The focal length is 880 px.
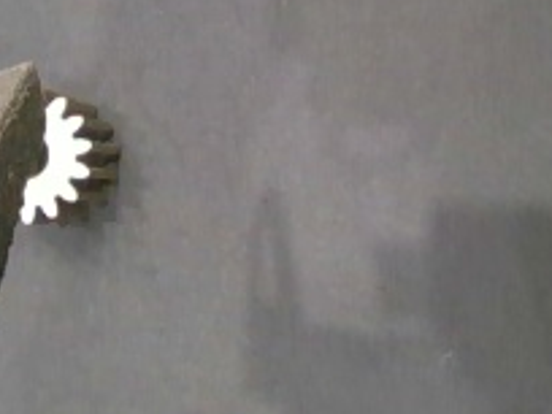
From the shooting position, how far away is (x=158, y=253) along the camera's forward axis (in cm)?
29.7

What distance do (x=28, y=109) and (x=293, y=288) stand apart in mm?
177

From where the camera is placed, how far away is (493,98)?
0.276 metres

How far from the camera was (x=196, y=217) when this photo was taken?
0.295m

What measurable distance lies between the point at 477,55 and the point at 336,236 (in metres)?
0.074

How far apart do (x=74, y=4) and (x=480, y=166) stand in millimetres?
149

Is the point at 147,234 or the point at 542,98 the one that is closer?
the point at 542,98

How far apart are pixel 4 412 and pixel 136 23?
0.459ft

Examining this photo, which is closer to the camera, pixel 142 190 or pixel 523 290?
pixel 523 290

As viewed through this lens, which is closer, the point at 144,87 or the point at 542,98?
the point at 542,98

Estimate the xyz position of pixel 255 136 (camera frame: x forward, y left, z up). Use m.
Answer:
(0.291, 0.006, 0.024)

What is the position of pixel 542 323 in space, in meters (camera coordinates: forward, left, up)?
(0.273, -0.083, -0.036)

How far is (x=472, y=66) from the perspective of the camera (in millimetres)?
277

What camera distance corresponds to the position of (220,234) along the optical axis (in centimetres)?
29.3

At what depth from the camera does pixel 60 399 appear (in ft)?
0.996

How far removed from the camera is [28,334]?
306mm

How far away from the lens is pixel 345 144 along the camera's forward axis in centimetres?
28.5

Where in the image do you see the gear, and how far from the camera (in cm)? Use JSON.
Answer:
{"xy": [69, 158], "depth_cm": 27.5}
